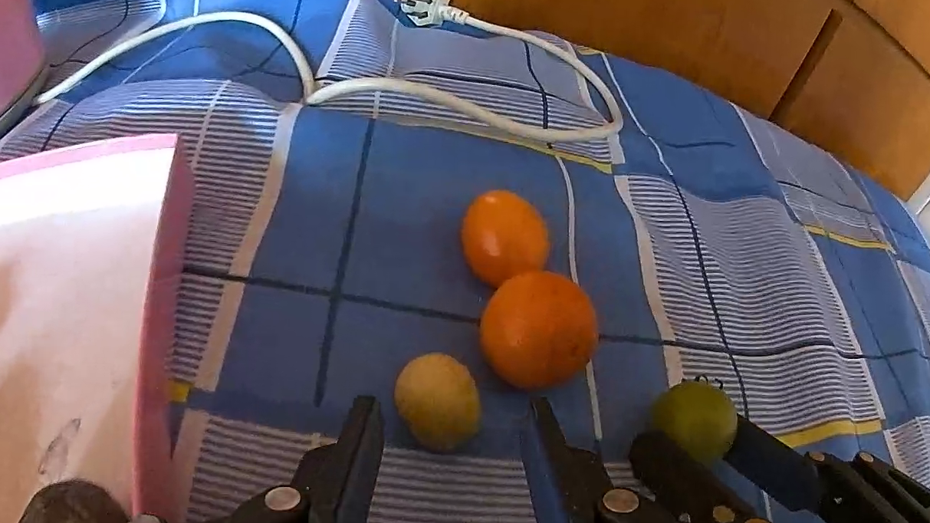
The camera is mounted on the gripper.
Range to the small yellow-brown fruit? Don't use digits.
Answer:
thirteen centimetres
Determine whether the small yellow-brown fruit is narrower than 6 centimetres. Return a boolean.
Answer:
true
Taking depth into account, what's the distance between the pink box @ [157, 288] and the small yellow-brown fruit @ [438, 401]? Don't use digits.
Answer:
nine centimetres
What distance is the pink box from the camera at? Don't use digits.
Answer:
twelve centimetres
